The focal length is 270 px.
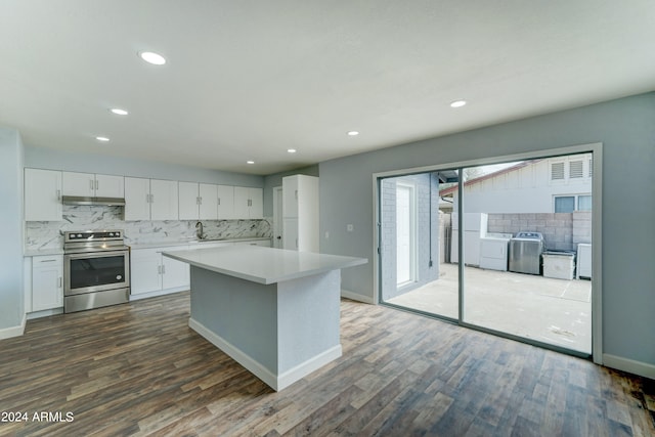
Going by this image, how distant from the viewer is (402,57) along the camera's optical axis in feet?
5.82

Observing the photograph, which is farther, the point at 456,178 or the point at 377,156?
the point at 377,156

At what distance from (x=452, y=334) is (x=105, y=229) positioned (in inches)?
218

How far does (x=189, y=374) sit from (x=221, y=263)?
1011 millimetres

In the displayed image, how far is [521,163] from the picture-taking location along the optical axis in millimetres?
3047

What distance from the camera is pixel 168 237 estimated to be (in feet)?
17.7

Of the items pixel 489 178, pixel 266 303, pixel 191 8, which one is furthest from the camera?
pixel 489 178

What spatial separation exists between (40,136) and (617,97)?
20.4ft

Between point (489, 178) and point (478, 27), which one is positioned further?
point (489, 178)

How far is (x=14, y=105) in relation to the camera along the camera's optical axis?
2488 millimetres

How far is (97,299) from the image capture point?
166 inches

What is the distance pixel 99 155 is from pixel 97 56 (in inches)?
140

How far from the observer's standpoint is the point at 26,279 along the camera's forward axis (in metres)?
3.66

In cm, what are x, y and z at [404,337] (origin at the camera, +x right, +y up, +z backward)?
(88, -134, -311)

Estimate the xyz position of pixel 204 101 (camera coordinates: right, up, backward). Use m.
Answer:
(-1.08, 1.03, -2.42)

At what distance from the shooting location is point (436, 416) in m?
1.89

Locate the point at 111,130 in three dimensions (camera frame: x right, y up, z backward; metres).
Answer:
(-2.51, 1.02, -3.19)

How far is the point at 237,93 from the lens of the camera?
2.27 meters

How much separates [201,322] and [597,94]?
14.8 ft

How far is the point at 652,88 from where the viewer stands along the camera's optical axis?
2.21 meters

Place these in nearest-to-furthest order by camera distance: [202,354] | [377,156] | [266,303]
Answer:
1. [266,303]
2. [202,354]
3. [377,156]

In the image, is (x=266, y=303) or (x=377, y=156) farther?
(x=377, y=156)

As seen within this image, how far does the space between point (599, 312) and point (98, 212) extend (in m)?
6.79
